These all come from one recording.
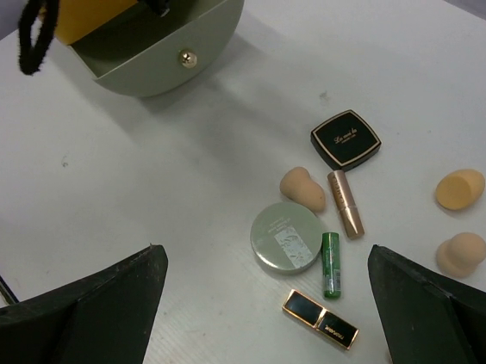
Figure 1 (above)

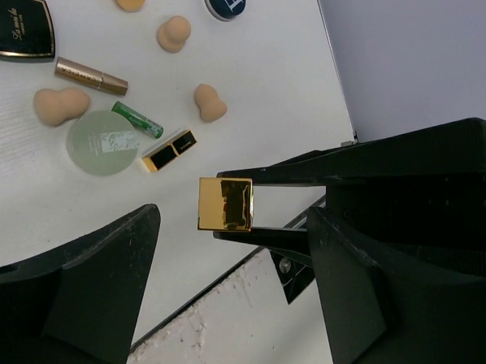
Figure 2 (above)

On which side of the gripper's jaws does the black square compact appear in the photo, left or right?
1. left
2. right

1.

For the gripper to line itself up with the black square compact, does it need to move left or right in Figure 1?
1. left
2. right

2.

